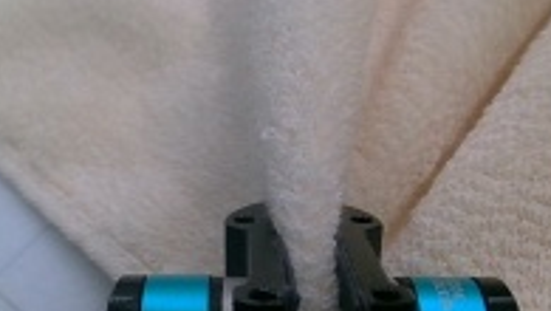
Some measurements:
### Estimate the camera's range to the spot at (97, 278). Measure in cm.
12.9 centimeters

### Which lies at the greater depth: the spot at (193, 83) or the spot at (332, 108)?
the spot at (193, 83)

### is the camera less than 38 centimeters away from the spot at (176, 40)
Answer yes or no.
yes

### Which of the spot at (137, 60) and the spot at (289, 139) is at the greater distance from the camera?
the spot at (137, 60)

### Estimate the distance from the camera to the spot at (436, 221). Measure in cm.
12.3 centimeters

